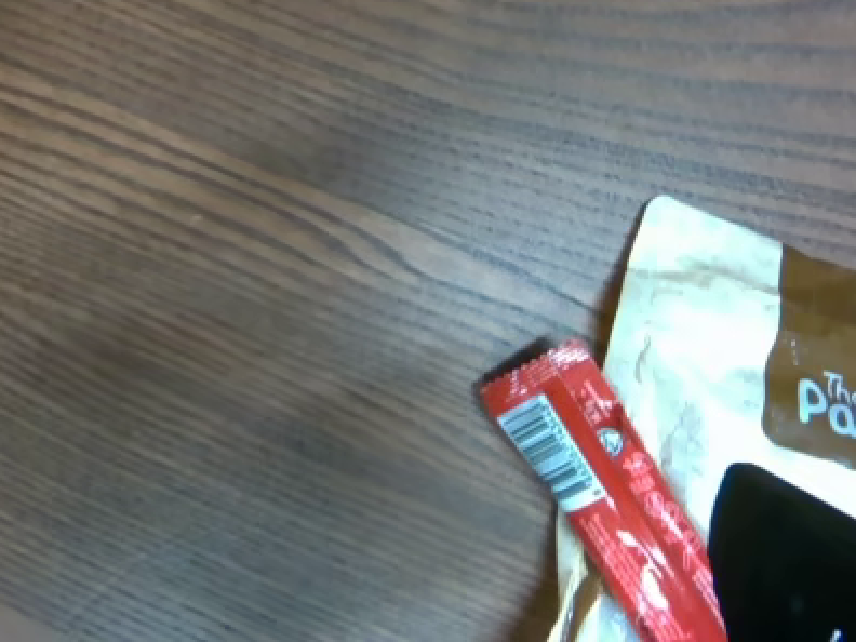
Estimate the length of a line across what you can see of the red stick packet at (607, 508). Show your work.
Actual size ≈ 2.8 cm
Edge pixels: (576, 528), (659, 478)
Size in the image = √((659 − 576)² + (528 − 478)²) = 97 px
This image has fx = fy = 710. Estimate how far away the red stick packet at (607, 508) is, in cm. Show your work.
Distance = focal length × actual size ÷ size in the image = 710 × 2.8 ÷ 97 = 20.5 cm
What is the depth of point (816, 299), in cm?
21.0
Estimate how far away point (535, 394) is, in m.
0.208
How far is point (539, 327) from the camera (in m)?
0.220
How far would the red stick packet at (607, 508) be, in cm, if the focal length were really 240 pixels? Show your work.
Distance = focal length × actual size ÷ size in the image = 240 × 2.8 ÷ 97 = 6.9 cm
